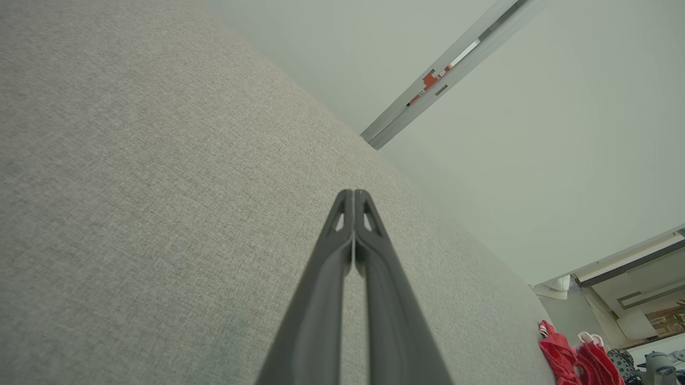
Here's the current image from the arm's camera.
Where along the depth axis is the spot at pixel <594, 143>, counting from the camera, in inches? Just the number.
27.7
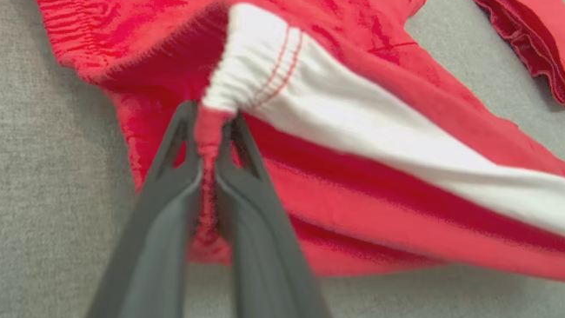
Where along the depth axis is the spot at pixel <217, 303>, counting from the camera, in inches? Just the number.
6.4
